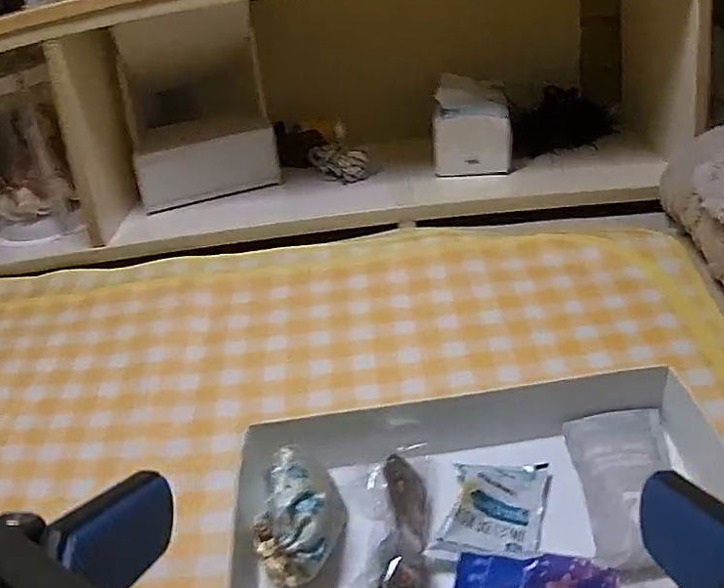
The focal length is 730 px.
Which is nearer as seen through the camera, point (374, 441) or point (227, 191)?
point (374, 441)

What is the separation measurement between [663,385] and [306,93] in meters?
0.646

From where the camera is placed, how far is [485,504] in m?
0.465

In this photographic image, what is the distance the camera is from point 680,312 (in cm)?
62.4

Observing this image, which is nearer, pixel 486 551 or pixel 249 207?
pixel 486 551

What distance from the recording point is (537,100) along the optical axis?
3.216 ft

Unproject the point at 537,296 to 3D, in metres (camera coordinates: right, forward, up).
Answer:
(0.165, 0.673, -0.002)

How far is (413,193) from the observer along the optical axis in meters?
0.830

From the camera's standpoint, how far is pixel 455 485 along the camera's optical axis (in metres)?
0.499

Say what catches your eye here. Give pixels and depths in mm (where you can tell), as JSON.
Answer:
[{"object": "patterned pouch", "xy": [297, 516], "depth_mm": 428}, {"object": "blue-white sachet", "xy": [495, 512], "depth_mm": 463}, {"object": "grey packet", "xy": [616, 463], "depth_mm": 468}, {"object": "dark twisted packet", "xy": [406, 527], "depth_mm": 449}, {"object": "white shallow box", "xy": [454, 395]}, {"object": "yellow checked bedspread", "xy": [105, 362], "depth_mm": 666}]

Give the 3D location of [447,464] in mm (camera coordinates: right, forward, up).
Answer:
(61, 517, -124)

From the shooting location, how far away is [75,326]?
71.7 centimetres

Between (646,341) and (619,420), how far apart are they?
0.398 feet

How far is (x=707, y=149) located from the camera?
2.179 ft

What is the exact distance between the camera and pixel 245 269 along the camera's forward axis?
770 millimetres

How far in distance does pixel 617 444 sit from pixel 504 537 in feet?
0.357

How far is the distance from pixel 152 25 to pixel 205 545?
576 mm

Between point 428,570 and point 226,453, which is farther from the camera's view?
point 226,453
